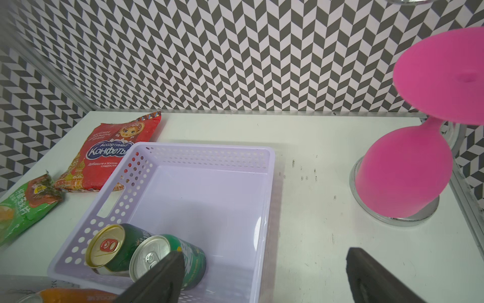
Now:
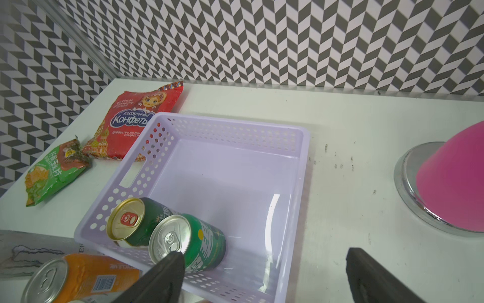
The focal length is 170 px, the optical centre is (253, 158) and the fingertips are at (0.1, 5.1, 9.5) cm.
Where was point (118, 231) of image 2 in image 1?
[97, 258]
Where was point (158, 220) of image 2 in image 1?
[138, 244]
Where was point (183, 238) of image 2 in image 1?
[162, 255]
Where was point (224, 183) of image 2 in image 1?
[203, 204]
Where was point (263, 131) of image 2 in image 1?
[236, 153]
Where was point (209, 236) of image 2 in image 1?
[188, 253]
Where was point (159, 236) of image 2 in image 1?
[140, 257]
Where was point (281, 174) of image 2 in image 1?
[253, 190]
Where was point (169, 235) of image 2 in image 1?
[149, 255]
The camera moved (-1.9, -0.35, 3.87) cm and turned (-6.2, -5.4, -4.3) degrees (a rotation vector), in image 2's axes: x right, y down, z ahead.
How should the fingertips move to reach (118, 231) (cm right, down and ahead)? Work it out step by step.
Match in image 1: (97, 258)
Lens distortion: small, but non-square pixels can throw off triangulation
Estimated depth ≈ 22.6 cm
Right of the camera ≈ -18.2 cm
Down from the camera ≈ 9.1 cm
Offset = (right, down, depth) - fingertips = (-18.2, 9.1, 22.6) - (0.1, 5.1, 9.5) = (-18.3, 4.0, 13.1) cm
Is that point where the fingertips would close? no
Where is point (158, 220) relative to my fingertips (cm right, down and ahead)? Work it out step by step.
Match in image 1: (138, 244)
Lens distortion: small
With the camera's turn undone = (138, 244) rotated by (6.2, 5.4, 4.3) degrees = (159, 211)
Shift in y = 211 - 220 = -9 px, too small to triangulate
Estimated depth ≈ 23.8 cm
Right of the camera ≈ -13.5 cm
Down from the camera ≈ 8.3 cm
Offset = (right, down, depth) - fingertips = (-13.5, 8.3, 23.8) - (0.1, 5.1, 9.5) = (-13.6, 3.2, 14.3) cm
Is that point where the fingertips would close? no
